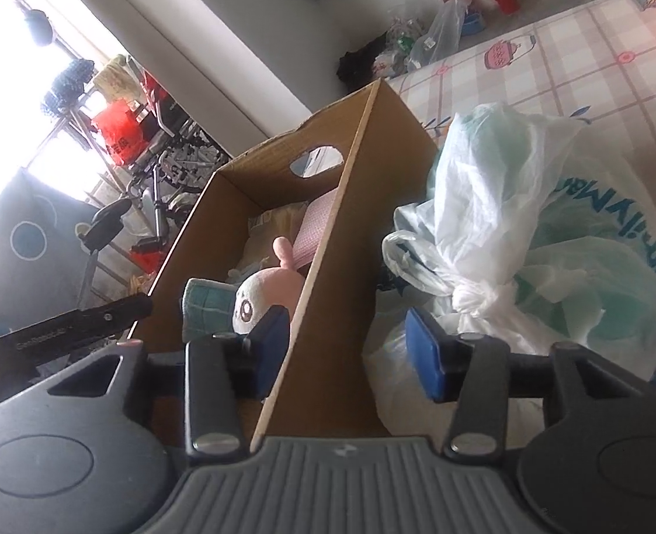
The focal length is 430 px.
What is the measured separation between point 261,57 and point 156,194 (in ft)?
2.404

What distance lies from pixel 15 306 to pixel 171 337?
2046 mm

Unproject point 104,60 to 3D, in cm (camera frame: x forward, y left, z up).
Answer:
(244.2, 152.9, 132.9)

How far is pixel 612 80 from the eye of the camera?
1.117ft

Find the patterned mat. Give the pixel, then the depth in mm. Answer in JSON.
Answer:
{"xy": [631, 102], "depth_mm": 312}

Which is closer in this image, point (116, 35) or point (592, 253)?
point (592, 253)

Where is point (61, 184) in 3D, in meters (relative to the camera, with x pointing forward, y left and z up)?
(2.224, 1.584, 0.435)

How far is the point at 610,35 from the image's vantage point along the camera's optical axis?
1.204 feet

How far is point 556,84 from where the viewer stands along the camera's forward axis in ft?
1.302

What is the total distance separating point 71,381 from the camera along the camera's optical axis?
0.071 metres

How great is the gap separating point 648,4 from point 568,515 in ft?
1.792

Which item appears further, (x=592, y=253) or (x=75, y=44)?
(x=75, y=44)

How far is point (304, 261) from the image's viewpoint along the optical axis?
0.464 metres

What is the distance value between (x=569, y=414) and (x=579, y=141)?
0.796ft

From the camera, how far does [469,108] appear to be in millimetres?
483

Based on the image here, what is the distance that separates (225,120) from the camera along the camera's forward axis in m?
1.721

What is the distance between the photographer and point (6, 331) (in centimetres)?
183.9

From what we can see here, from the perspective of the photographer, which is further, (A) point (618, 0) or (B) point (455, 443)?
(A) point (618, 0)
